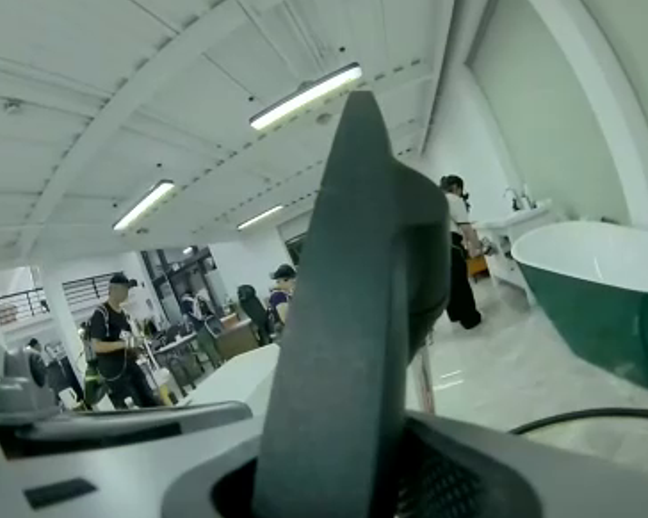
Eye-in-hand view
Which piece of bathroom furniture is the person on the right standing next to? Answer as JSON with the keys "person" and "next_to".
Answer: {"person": "person on the right", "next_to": "white sink"}
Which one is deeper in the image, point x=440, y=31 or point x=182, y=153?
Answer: point x=182, y=153
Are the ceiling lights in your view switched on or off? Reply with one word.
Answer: On
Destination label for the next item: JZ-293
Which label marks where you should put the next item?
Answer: The next item should go to the spot labelled JZ-293.
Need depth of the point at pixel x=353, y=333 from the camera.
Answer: ~0.2 feet
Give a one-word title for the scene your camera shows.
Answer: Workshop
